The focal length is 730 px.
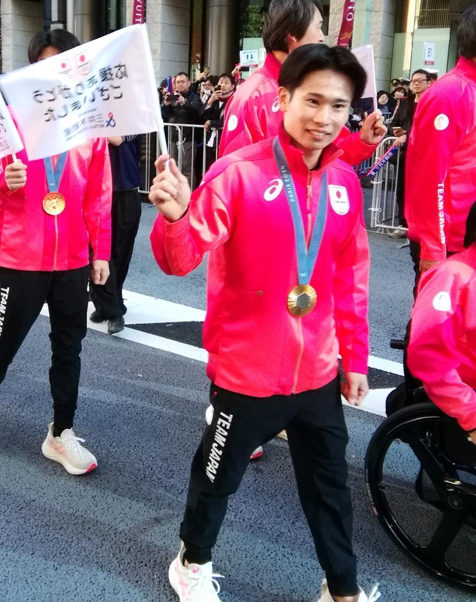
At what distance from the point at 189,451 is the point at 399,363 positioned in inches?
72.1

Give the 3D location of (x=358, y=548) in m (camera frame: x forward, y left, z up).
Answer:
(2.84, -0.47, -0.96)

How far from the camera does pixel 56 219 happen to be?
10.0 ft

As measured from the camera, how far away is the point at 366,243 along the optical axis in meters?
2.34

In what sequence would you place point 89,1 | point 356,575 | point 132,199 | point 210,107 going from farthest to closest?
point 89,1
point 210,107
point 132,199
point 356,575

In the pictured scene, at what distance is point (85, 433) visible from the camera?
3744 millimetres

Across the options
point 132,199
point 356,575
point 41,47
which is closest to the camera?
point 356,575

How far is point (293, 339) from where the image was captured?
216 centimetres

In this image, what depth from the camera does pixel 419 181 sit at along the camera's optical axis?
3.17m

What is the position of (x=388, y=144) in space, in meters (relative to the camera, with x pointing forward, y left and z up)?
(10.05, -2.07, 2.15)

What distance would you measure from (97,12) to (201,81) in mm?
8777

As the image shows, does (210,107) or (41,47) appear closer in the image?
(41,47)

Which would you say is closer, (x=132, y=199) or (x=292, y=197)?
(x=292, y=197)

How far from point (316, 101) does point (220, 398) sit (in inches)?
36.1

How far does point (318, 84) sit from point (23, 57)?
23.2 m

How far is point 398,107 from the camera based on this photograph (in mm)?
11055

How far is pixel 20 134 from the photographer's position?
2.91 m

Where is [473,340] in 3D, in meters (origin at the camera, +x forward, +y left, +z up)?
(2.48, -0.80, -0.13)

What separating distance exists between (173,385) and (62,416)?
3.56 ft

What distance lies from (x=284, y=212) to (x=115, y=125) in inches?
22.0

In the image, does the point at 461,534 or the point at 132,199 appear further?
the point at 132,199

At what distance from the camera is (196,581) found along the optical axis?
7.99 feet

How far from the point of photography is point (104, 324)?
541cm
